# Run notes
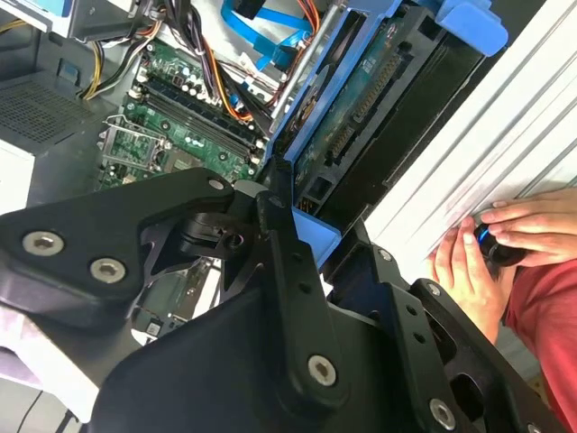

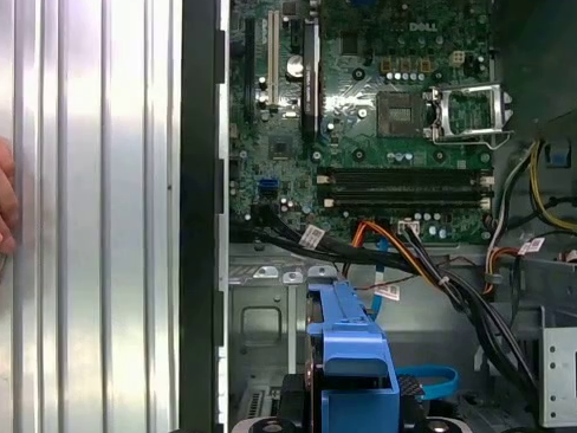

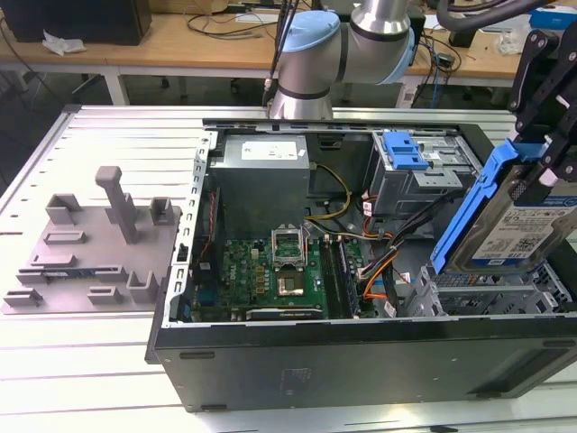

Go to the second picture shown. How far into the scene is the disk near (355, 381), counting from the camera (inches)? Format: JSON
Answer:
{"estimate_in": 5.1}
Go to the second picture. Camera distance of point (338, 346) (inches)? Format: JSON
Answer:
{"estimate_in": 5.1}
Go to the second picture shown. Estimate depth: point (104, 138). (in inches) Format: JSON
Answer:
{"estimate_in": 17.6}
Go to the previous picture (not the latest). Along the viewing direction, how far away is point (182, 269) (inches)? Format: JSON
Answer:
{"estimate_in": 10.5}
